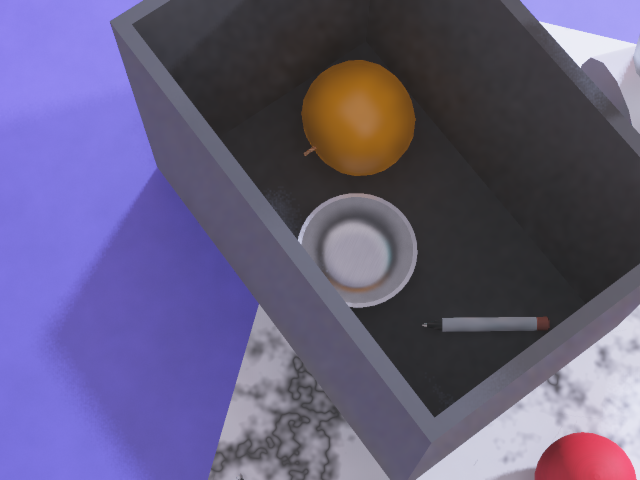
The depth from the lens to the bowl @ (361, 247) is 84.5 cm.
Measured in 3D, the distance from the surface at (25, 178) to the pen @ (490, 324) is 36.2 cm.
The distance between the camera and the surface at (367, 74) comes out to 80.6 cm.
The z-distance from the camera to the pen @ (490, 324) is 82.2 cm.
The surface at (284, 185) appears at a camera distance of 86.5 cm.
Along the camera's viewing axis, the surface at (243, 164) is 87.0 cm out.
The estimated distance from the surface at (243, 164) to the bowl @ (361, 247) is 11.1 cm.
